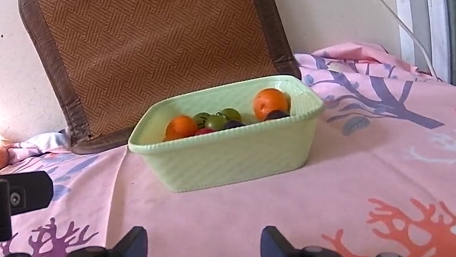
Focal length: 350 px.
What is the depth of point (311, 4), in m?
0.528
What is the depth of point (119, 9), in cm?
49.2
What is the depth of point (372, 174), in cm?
25.1
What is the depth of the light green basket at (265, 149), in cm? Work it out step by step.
Physical size ≈ 14.6 cm
Edges: (138, 153), (319, 115)
Size in the image = √((319 − 138)² + (153 − 115)²) = 185 px
Depth = focal length × physical size / size in the image = 350 × 14.6 / 185 = 27.6 cm
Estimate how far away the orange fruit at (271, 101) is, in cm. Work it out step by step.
Physical size ≈ 4.1 cm
Edges: (253, 107), (288, 97)
Size in the image = √((288 − 253)² + (107 − 97)²) = 36 px
Depth = focal length × physical size / size in the image = 350 × 4.1 / 36 = 39.9 cm
